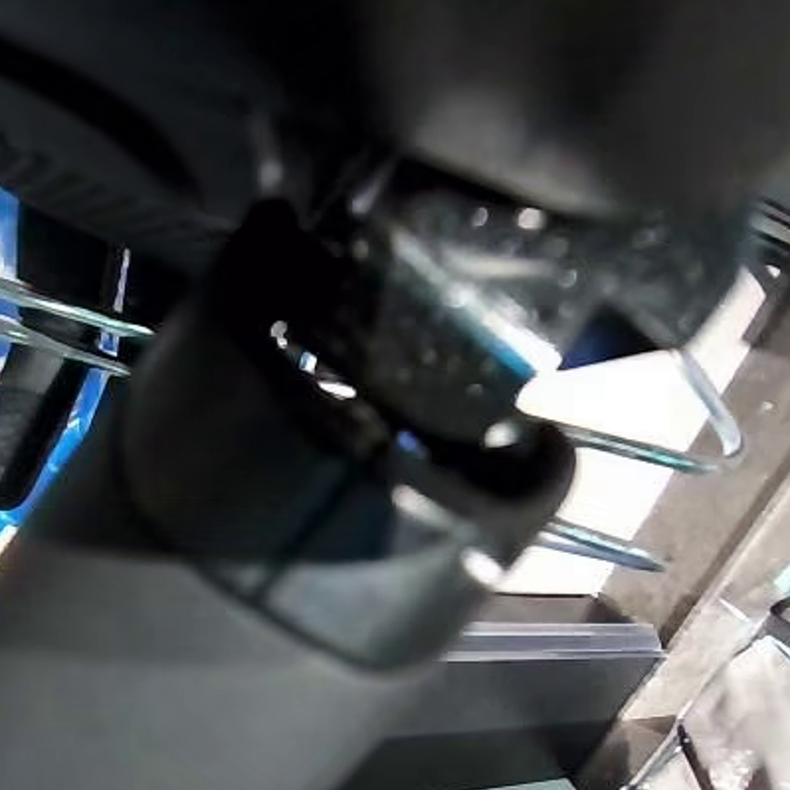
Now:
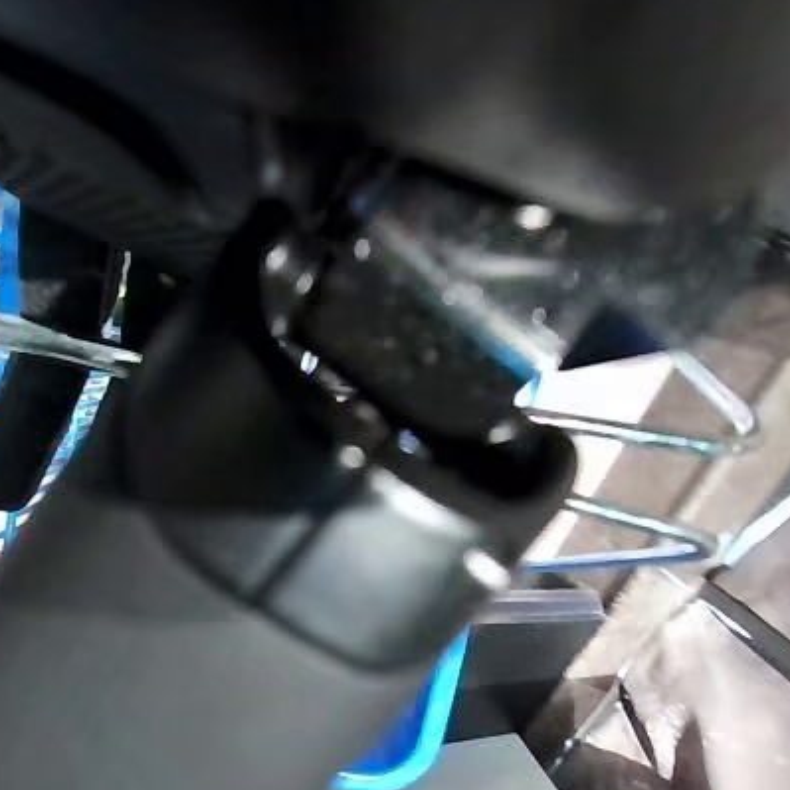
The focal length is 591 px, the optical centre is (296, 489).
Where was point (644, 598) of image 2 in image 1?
[705, 634]
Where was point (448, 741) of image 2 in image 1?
[492, 786]
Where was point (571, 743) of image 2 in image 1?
out of view
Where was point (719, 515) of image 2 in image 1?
[787, 544]
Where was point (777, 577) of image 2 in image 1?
out of view
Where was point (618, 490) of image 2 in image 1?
[672, 516]
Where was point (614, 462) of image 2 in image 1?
[668, 487]
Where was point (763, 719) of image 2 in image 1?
out of view
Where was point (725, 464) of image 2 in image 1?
out of view
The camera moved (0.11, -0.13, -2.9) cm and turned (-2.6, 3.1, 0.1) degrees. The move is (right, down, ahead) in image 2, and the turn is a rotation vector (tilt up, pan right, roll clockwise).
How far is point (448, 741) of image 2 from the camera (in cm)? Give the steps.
Match in image 1: (492, 786)
Lens distortion: small
Corrected for the turn = (492, 786) rotated by (2.6, -3.1, -0.1) degrees = (454, 748)
Disparity in y = 748 - 741 = 7 px, too small to triangulate
Depth by eye ~ 99.5 cm
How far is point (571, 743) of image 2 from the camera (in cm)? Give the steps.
Match in image 1: out of view, so can't triangulate
Depth by eye ~ 115.3 cm
